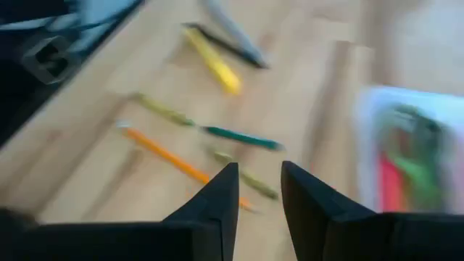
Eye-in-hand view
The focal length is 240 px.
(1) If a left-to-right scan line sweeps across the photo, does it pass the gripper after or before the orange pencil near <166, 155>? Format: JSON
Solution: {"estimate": "after"}
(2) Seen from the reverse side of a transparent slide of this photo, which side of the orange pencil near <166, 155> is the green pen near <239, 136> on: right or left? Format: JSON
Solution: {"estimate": "left"}
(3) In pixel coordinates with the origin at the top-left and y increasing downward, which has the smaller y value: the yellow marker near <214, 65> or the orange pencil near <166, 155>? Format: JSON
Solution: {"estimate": "the yellow marker"}
